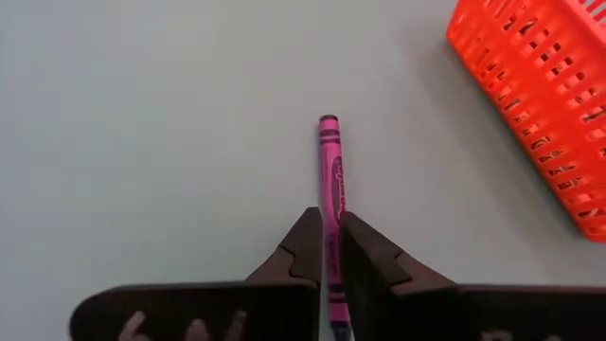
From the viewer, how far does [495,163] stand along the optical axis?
0.145m

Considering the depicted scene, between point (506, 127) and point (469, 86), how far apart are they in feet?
0.091

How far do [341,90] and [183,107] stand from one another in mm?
72

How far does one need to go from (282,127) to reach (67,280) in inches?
3.73

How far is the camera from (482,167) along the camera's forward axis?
14.3 centimetres

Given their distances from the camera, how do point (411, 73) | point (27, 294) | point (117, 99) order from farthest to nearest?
point (411, 73)
point (117, 99)
point (27, 294)

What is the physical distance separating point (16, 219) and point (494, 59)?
0.670 feet

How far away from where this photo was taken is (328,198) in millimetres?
120

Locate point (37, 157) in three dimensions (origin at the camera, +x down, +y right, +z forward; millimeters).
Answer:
(-6, -101, 114)

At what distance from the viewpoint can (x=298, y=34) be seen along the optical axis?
155 millimetres

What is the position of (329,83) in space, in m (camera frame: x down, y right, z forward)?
(-0.043, 0.010, 0.147)

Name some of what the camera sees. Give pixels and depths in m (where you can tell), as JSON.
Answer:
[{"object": "shaft", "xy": [330, 210]}, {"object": "purple crayon", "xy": [329, 170], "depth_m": 0.122}]

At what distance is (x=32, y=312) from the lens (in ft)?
0.316

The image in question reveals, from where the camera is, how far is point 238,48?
14.6cm

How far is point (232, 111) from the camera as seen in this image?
13.4cm

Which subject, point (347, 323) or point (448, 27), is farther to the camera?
point (448, 27)

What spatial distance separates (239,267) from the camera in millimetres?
111

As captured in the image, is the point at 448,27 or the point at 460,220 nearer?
the point at 460,220
